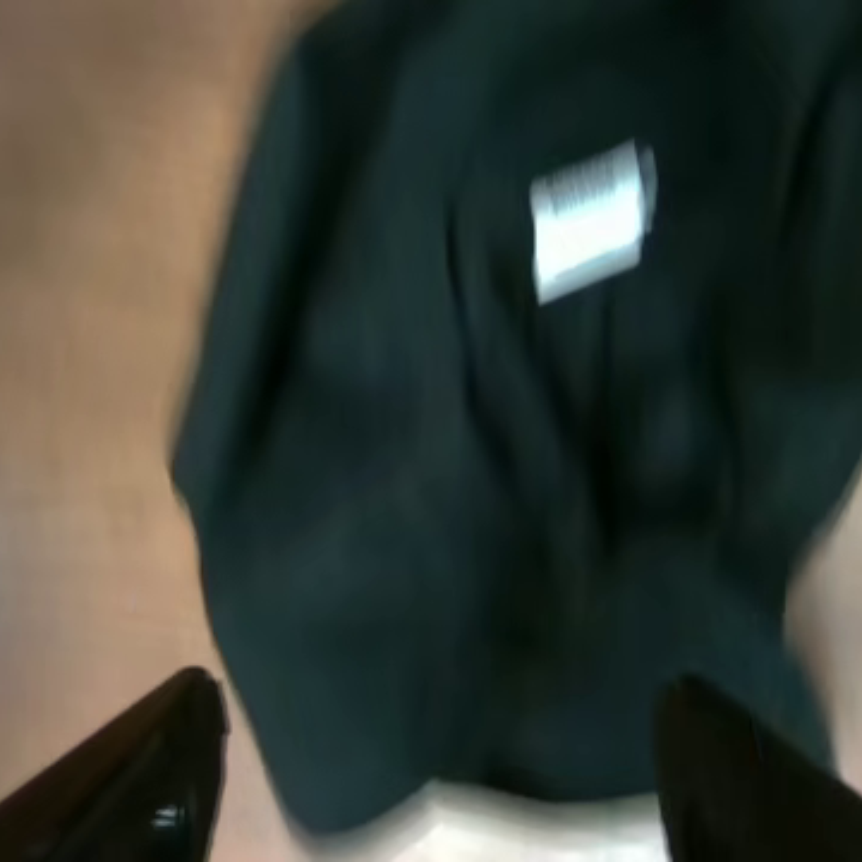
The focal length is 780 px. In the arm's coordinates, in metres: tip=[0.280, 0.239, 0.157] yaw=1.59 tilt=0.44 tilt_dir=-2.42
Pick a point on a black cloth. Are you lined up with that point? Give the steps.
Black cloth: at (516, 487)
Spot straight below the gripper: (583, 495)
Error right in the picture ~ -0.022 m
Error up in the picture ~ 0.001 m
Picture right, in the arm's axes = (cos(yaw), sin(yaw)) = (cos(1.59), sin(1.59)) = (-0.019, 1.000)
Picture up, in the arm's axes = (-sin(yaw), cos(yaw)) = (-1.000, -0.019)
Move = error right * picture right + error up * picture up = -0.022 * (-0.019, 1.000) + 0.001 * (-1.000, -0.019) = (-0.001, -0.022) m
Goal = tip + move = (0.280, 0.239) + (-0.001, -0.022) = (0.279, 0.217) m
Length of the move = sqrt((-0.001)**2 + (-0.022)**2) = 0.022 m
Lined up (within 0.02 m)? 0.022 >= 0.02, so no
